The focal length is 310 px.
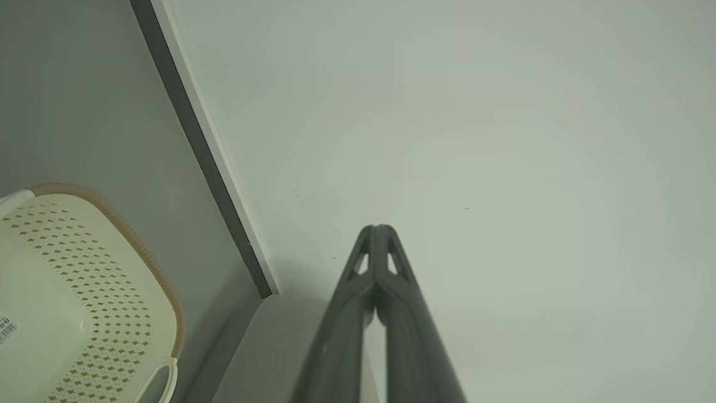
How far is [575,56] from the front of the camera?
51.4 centimetres

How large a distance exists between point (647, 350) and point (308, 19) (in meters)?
1.22

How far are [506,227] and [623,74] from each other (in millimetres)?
356

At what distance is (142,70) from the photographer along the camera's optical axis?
591 mm

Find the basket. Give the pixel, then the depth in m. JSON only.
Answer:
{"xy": [94, 287], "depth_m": 0.427}

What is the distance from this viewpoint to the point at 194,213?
69.8 centimetres

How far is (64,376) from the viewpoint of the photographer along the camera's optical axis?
0.41 metres

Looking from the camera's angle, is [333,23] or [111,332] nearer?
[111,332]

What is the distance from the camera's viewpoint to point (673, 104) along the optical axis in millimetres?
519

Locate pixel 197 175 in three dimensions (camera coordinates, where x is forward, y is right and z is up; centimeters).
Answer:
(71.0, -36.4, 6.0)

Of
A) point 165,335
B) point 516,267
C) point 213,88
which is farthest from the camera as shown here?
point 516,267

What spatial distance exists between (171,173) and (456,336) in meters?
0.86

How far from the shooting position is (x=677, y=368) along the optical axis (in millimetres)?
795

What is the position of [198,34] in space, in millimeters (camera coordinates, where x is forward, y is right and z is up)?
(587, -294, 309)

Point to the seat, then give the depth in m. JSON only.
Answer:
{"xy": [264, 363], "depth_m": 0.613}

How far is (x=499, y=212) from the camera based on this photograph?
0.68 meters

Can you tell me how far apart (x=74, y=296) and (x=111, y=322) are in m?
0.06

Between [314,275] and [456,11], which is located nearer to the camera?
[456,11]

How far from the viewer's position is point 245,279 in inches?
33.36
